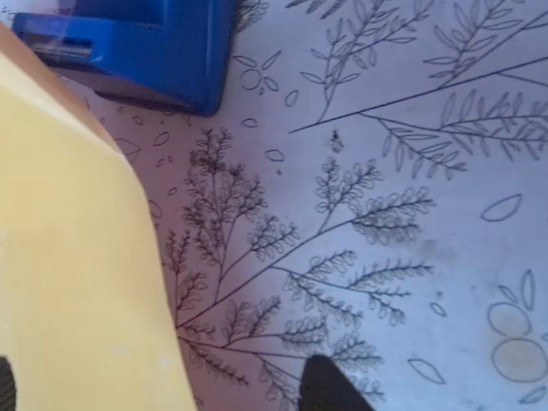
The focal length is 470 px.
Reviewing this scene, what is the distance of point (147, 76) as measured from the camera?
0.466 feet

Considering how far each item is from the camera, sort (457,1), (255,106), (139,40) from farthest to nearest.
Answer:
(255,106) → (457,1) → (139,40)

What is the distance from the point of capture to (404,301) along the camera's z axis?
170 millimetres

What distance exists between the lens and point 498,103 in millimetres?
159

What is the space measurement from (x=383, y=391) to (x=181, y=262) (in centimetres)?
7.9

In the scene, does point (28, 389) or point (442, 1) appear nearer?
point (442, 1)

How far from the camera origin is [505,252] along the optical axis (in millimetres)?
161

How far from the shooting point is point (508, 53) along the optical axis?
15.8cm

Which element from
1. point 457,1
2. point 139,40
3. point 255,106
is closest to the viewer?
point 139,40

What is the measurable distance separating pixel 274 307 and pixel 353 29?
9.7 centimetres

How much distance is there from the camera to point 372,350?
17.3cm

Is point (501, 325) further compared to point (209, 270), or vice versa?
point (209, 270)

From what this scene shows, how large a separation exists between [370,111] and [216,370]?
10.6 cm

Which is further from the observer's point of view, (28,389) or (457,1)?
(28,389)

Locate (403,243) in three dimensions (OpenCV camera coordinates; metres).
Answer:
(0.039, 0.010, 0.169)

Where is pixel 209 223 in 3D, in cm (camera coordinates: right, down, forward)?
(-2.6, 0.6, 18.9)

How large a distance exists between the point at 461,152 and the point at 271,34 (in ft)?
0.24

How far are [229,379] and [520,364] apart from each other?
0.298 ft

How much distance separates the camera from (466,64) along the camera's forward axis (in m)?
0.16

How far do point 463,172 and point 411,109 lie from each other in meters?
0.02

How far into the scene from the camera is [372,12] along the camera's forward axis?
0.551 feet

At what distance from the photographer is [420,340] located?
0.17 m

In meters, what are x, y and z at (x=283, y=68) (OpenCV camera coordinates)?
(0.003, -0.049, 0.178)
